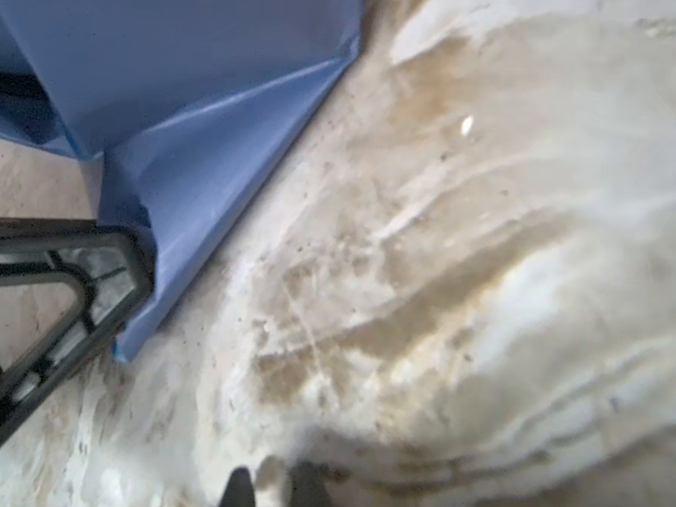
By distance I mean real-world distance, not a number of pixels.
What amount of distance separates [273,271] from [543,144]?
5.7 centimetres

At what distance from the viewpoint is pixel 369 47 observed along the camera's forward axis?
98 millimetres

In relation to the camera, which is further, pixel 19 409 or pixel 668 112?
pixel 19 409

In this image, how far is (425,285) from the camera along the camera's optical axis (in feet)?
0.296

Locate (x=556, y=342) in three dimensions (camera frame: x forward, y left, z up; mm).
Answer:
(79, -30, -11)

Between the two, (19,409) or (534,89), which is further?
(19,409)

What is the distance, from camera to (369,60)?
9.8 cm

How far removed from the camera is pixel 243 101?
10.0 centimetres

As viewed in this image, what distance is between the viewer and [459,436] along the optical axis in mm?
86

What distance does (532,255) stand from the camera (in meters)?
0.081

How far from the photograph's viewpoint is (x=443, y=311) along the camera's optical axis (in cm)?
8.8

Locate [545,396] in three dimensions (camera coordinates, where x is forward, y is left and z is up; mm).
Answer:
(79, -29, -19)

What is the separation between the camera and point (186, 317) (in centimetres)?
12.5

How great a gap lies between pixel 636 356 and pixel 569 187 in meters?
0.023

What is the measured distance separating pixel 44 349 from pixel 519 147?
0.326 ft

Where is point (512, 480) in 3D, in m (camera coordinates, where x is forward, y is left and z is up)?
(0.081, -0.025, -0.030)

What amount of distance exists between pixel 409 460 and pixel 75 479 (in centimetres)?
11.3

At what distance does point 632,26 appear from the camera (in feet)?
0.243

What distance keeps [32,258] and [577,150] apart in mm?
103

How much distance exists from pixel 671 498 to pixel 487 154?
0.157ft

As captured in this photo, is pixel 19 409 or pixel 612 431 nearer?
pixel 612 431
